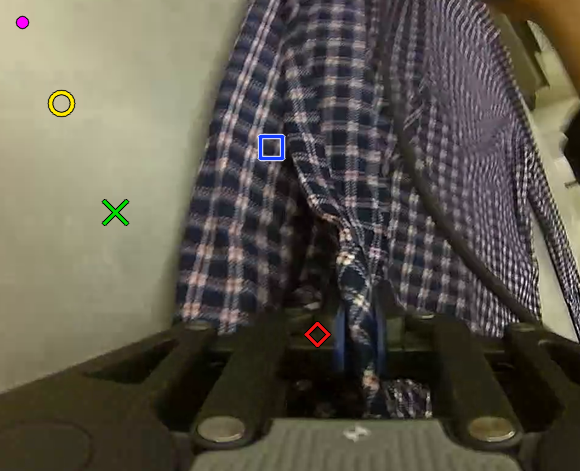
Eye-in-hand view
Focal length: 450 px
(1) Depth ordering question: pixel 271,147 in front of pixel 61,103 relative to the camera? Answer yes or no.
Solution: no
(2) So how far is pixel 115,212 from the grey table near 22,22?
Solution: 6.1 cm
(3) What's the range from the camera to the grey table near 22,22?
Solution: 10.0 cm
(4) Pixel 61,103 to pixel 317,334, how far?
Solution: 9.0 cm
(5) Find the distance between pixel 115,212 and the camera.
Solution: 11.9 cm
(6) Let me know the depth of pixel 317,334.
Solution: 10.1 cm
